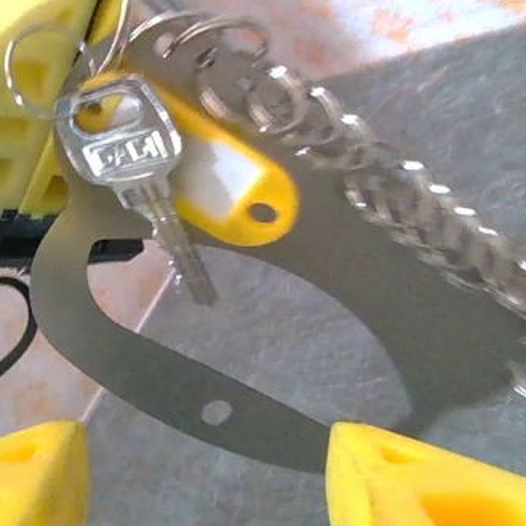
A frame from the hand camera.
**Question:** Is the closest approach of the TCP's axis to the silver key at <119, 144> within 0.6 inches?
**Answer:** no

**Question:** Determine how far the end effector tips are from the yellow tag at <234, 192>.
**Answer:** 2.2 inches

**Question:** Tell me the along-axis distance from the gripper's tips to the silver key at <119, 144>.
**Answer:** 2.0 inches

